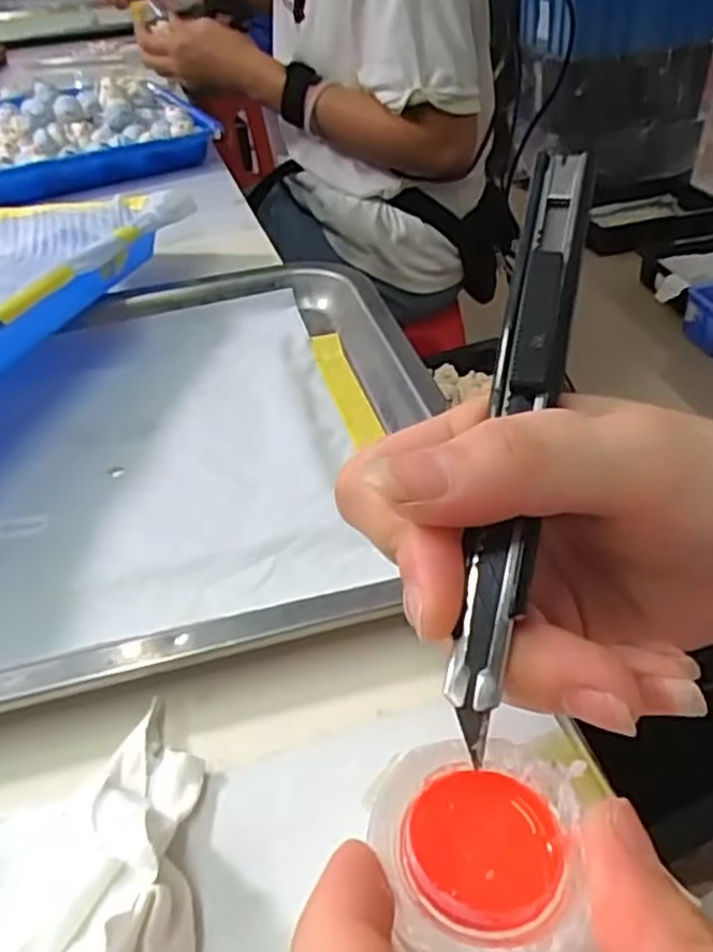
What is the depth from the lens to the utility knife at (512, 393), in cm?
16.2
